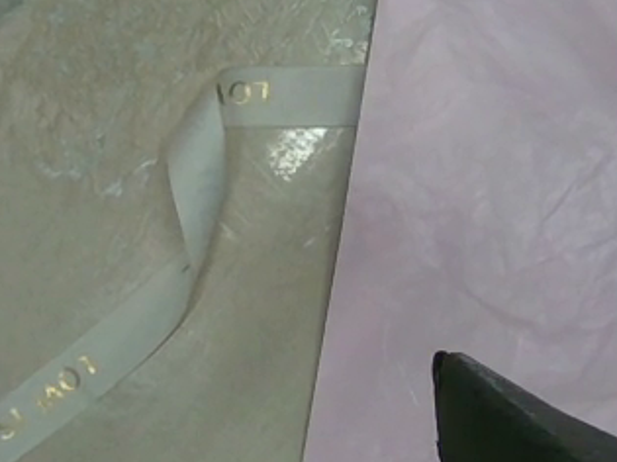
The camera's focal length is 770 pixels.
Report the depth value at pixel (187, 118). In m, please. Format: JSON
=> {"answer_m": 0.303}
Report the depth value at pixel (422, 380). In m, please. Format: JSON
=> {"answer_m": 0.311}
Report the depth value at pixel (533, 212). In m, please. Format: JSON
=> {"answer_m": 0.312}
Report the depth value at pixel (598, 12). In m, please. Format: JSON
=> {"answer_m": 0.315}
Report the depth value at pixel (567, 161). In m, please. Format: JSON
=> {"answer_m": 0.313}
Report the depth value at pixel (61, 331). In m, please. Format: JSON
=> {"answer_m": 0.314}
